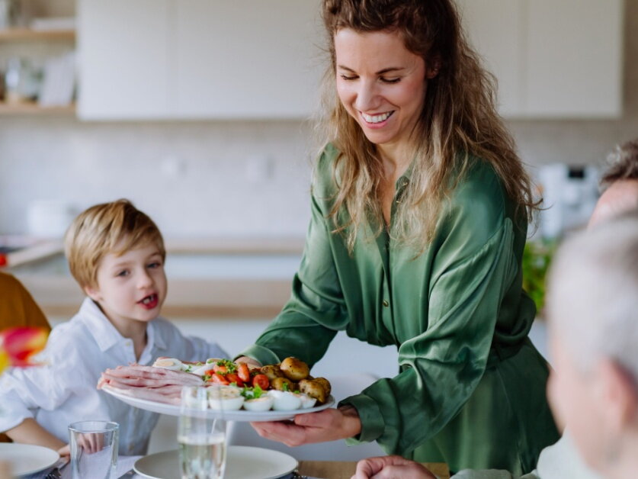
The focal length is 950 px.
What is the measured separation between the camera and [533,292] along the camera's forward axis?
2.83 meters

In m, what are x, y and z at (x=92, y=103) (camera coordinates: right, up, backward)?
(-1.21, 0.73, -5.03)

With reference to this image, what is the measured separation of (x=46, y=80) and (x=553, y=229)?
2.90 meters

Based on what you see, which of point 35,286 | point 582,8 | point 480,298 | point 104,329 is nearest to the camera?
point 480,298

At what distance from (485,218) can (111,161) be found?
167 inches

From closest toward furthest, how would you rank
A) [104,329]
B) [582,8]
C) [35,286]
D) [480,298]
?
[480,298]
[104,329]
[35,286]
[582,8]

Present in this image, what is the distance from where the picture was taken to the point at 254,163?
18.0ft

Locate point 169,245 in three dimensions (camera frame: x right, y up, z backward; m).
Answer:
(-0.80, -0.03, -5.04)

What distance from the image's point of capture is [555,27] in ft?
16.0

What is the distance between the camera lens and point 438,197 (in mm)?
1669

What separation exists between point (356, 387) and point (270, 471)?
62 cm

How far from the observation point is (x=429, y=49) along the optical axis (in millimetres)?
1673

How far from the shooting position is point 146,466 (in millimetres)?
1561

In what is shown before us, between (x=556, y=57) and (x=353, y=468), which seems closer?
(x=353, y=468)

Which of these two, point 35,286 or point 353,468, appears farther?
point 35,286

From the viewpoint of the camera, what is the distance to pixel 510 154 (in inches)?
68.3

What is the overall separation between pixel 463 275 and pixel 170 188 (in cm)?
409

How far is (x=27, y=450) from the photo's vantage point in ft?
5.23

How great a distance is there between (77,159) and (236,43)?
132cm

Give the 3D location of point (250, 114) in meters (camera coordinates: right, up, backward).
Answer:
(-0.36, 0.66, -5.02)

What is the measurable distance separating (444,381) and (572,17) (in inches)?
144

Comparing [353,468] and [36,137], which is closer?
[353,468]

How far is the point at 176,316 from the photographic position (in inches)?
117
